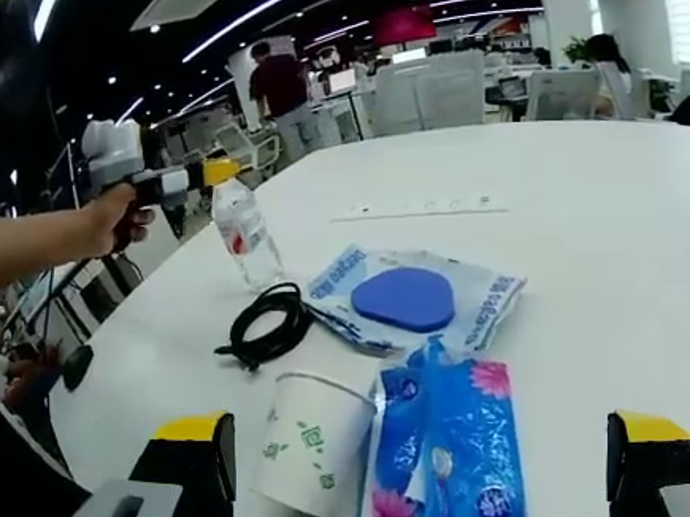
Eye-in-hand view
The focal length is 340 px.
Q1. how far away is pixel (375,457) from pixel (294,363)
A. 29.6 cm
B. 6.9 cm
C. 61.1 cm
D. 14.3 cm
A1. D

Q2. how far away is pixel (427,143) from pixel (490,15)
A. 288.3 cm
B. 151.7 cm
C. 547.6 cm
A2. C

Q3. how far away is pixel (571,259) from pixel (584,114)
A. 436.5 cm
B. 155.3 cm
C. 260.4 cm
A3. B

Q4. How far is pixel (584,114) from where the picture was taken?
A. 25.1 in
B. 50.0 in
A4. B

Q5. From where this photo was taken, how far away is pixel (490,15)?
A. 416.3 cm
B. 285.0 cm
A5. A

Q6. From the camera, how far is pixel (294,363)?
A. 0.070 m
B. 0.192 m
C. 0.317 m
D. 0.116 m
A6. C

